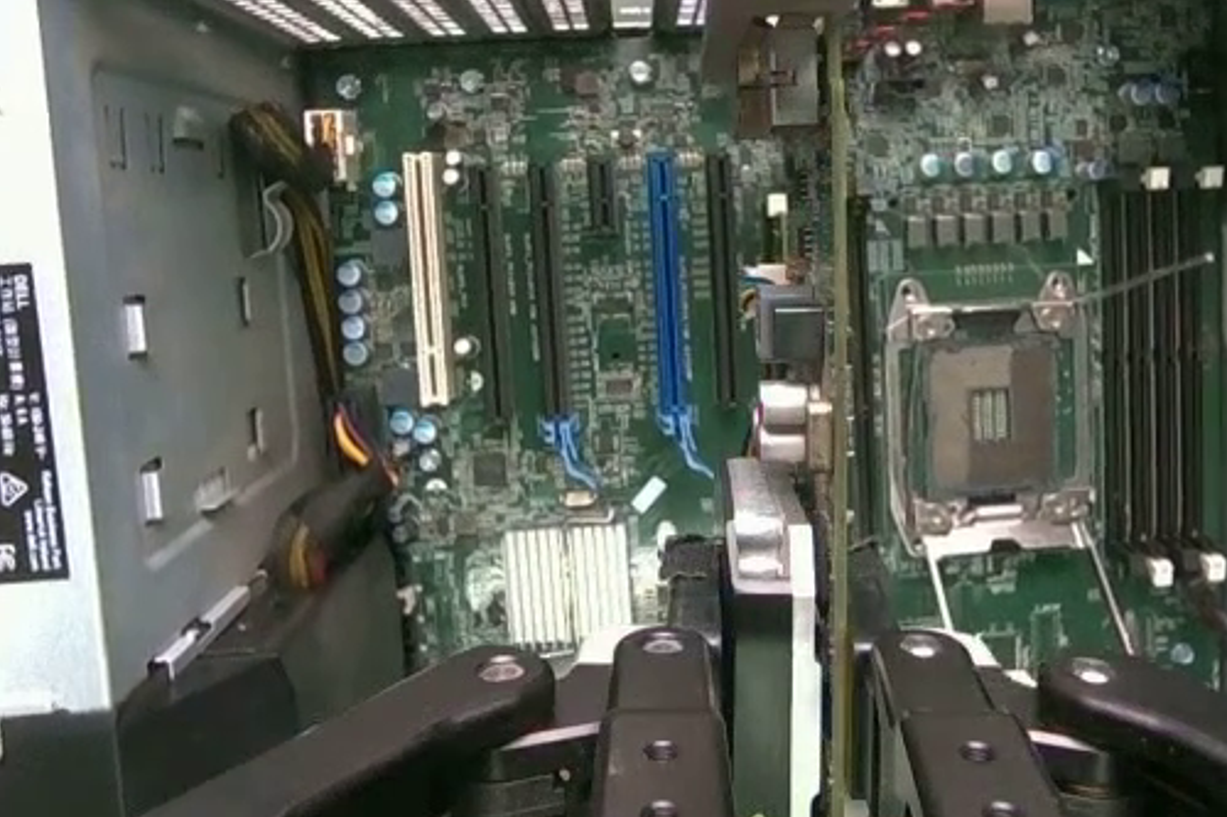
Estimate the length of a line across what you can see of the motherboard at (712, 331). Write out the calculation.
True span: about 31.7 cm
Opposite edges: (345, 345), (1215, 314)
Span in pixels = sqrt((1215 - 345)^2 + (345 - 314)^2) = 871 px
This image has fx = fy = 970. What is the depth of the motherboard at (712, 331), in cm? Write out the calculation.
Depth = focal length * true span / span in pixels = 970 * 31.7 / 871 = 35.3 cm
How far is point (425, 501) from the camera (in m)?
0.343
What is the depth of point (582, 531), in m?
0.345
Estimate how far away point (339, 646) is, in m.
0.274
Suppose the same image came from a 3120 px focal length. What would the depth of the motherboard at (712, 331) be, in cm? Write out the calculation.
Depth = focal length * true span / span in pixels = 3120 * 31.7 / 871 = 113.6 cm
